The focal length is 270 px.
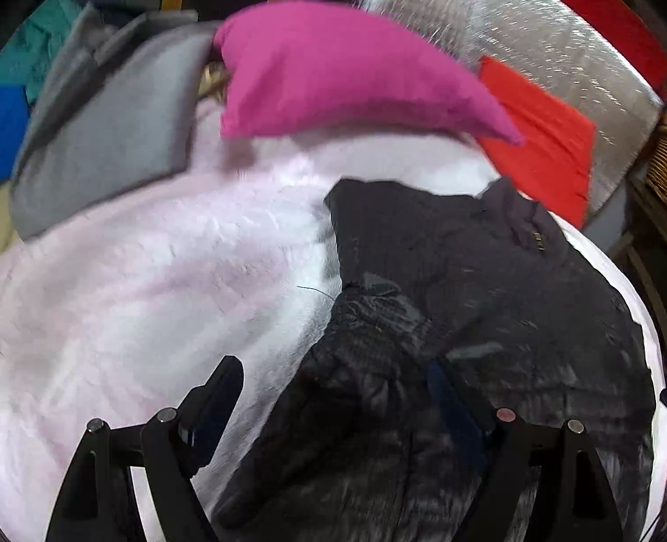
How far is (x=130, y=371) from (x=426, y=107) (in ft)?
1.20

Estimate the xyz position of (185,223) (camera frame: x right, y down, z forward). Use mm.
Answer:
(-134, -45, 219)

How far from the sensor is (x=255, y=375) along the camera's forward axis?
0.14 meters

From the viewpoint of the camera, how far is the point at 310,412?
126 mm

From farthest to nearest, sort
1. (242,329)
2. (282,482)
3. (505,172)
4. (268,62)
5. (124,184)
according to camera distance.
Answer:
1. (505,172)
2. (124,184)
3. (268,62)
4. (242,329)
5. (282,482)

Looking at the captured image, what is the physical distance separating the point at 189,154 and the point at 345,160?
0.652 feet

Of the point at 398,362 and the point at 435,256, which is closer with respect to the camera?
the point at 398,362

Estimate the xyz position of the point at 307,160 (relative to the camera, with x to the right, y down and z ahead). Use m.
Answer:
(-0.034, -0.148, 0.341)

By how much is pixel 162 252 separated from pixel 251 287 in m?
0.09

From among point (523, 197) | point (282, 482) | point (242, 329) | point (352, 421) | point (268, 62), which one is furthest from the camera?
point (523, 197)

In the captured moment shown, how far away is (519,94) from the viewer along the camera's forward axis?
47.1 cm

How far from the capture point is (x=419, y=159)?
328 millimetres

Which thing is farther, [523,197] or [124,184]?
[523,197]

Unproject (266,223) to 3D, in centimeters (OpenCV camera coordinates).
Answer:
(-5.9, -4.2, 23.3)

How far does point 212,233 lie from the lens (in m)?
0.21

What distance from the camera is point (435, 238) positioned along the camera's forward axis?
0.736 feet

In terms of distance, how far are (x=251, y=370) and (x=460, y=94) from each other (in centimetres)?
34.8

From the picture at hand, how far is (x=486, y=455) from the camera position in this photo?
5.6cm

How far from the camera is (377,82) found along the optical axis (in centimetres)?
21.7

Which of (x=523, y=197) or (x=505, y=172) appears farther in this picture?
(x=505, y=172)

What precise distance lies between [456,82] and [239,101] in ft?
0.80

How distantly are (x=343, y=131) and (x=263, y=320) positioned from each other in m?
0.28

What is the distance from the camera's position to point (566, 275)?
0.25m
